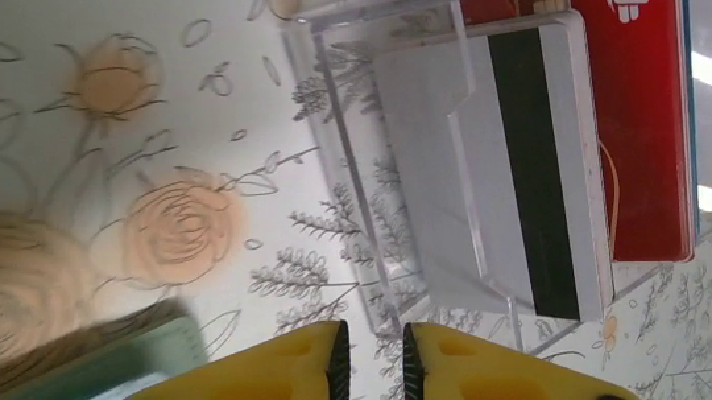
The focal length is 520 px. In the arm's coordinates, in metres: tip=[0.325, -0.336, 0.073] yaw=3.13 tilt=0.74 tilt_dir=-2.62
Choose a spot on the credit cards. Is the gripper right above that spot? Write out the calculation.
Credit cards: pixel (533, 168)
Spot straight below the gripper: (244, 267)
Error right in the image ≈ 0.064 m
Error up in the image ≈ 0.026 m
Image right, in the arm's axes = (cos(yaw), sin(yaw)) = (cos(3.13), sin(3.13)) = (-1.000, 0.012)
Image up, in the arm's axes = (-sin(yaw), cos(yaw)) = (-0.012, -1.000)
Move = error right × image right + error up × image up = 0.064 × (-1.000, 0.012) + 0.026 × (-0.012, -1.000) = (-0.064, -0.025) m
Target = tip + move = (0.325, -0.336) + (-0.064, -0.025) = (0.261, -0.361) m
Length of the move = √((-0.064)² + (-0.025)²) = 0.069 m
Lined up (within 0.02 m)? 0.069 ≥ 0.02, so no
